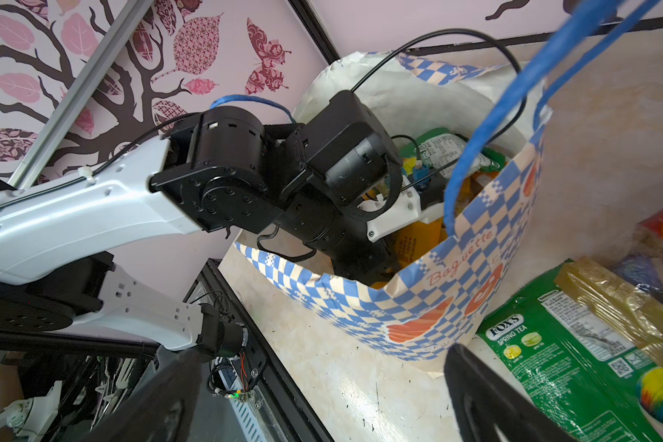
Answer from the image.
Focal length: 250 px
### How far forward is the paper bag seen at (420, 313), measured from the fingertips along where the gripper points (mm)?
70

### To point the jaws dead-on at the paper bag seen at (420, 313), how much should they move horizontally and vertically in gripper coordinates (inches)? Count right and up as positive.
2.7, -1.9

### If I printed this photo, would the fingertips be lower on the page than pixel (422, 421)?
no

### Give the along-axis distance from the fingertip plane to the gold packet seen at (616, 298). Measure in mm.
124

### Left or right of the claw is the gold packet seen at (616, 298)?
right

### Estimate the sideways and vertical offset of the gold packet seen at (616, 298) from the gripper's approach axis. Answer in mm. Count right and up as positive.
278, -84

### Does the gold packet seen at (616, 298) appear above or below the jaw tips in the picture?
above

